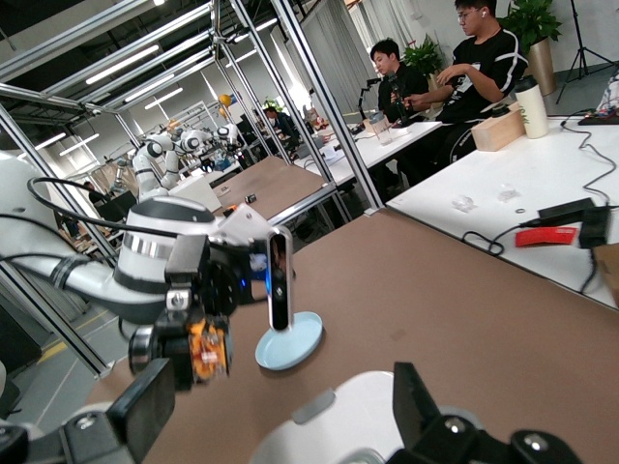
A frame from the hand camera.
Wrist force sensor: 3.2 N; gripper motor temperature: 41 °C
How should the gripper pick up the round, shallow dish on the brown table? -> Grip it gently by the rim and keep it level as you lift.
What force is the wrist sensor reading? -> The wrist force sensor reads 3.2 N.
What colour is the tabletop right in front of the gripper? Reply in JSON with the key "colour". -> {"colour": "brown"}
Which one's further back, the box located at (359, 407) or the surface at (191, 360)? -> the box located at (359, 407)
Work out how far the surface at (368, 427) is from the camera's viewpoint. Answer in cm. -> about 44.2 centimetres
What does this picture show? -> A robot workspace with a brown table, a white robot arm in the foreground, more robot arms behind it, and people at white tables in the background.
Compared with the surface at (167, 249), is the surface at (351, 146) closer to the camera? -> no
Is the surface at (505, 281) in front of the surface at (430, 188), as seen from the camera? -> yes
